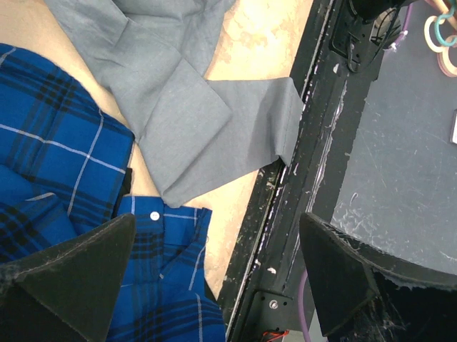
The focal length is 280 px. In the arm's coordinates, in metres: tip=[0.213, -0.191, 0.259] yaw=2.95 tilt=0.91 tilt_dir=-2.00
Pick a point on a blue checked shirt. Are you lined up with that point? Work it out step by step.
Blue checked shirt: at (57, 164)
Spot straight below the gripper: (171, 198)
Offset right in the picture ≈ -0.131 m
Offset up in the picture ≈ 0.042 m
Picture right, in the arm's axes = (cos(yaw), sin(yaw)) = (cos(2.95), sin(2.95)) = (-0.982, 0.190)
Picture up, in the arm's axes = (-sin(yaw), cos(yaw)) = (-0.190, -0.982)
Move = offset right × picture right + offset up × picture up = -0.131 × (-0.982, 0.190) + 0.042 × (-0.190, -0.982) = (0.121, -0.066) m
New position = tip + move = (0.213, -0.191) + (0.121, -0.066) = (0.334, -0.257) m
Distance to move = √(0.121² + (-0.066)²) = 0.138 m
Lined up (within 0.02 m)? 0.138 ≥ 0.02, so no
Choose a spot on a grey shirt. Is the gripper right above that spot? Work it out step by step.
Grey shirt: at (186, 107)
Spot straight below the gripper: (171, 198)
Offset right in the picture ≈ 0.015 m
Offset up in the picture ≈ 0.121 m
Picture right, in the arm's axes = (cos(yaw), sin(yaw)) = (cos(2.95), sin(2.95)) = (-0.982, 0.190)
Picture up, in the arm's axes = (-sin(yaw), cos(yaw)) = (-0.190, -0.982)
Move = offset right × picture right + offset up × picture up = 0.015 × (-0.982, 0.190) + 0.121 × (-0.190, -0.982) = (-0.038, -0.116) m
New position = tip + move = (0.213, -0.191) + (-0.038, -0.116) = (0.175, -0.307) m
Distance to move = √((-0.038)² + (-0.116)²) = 0.122 m
Lined up (within 0.02 m)? 0.122 ≥ 0.02, so no
